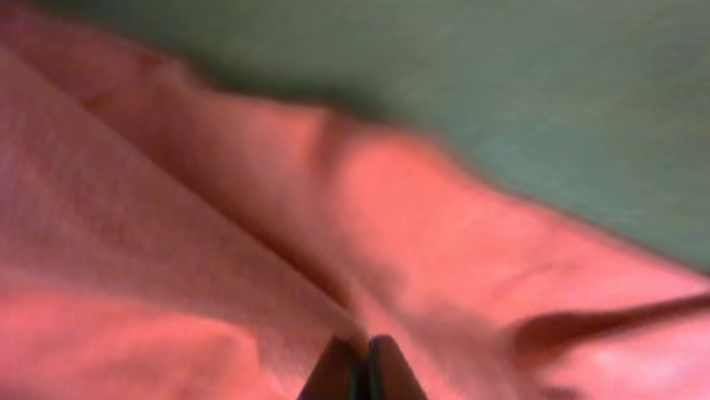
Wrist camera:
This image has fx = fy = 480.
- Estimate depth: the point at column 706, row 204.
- about 174mm
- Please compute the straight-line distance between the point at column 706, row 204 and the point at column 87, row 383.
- about 232mm
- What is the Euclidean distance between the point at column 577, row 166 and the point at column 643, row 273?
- about 49mm
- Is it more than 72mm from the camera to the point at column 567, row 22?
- yes
